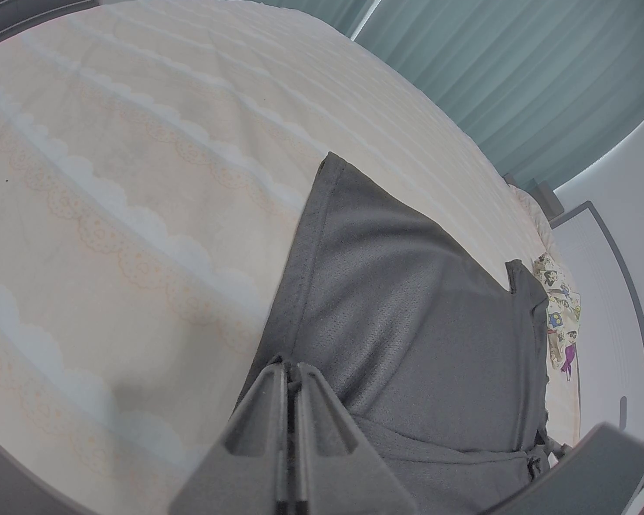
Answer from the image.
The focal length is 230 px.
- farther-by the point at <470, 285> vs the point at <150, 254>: 143 millimetres
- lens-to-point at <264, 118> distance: 177 millimetres
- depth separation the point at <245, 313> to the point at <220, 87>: 62 millimetres
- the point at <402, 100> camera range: 519 millimetres
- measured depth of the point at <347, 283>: 142 millimetres
